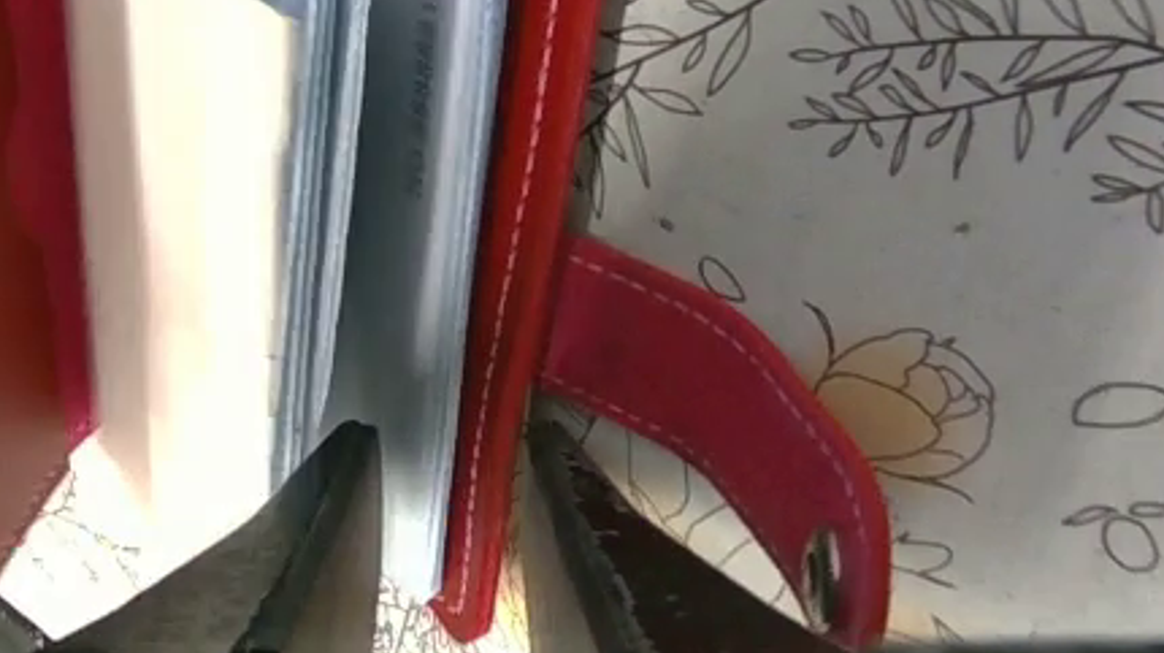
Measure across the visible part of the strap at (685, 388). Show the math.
True size ≈ 4.7 cm
Opposite edges: (562, 279), (891, 570)
Apparent size = sqrt((891 - 562)^2 + (570 - 279)^2) = 439 px
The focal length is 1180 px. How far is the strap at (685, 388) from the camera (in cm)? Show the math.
Depth = focal length * true size / apparent size = 1180 * 4.7 / 439 = 12.6 cm
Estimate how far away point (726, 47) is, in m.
0.115
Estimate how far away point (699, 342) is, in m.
0.127
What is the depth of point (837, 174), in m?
0.113
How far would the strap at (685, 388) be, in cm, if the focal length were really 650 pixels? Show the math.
Depth = focal length * true size / apparent size = 650 * 4.7 / 439 = 7.0 cm
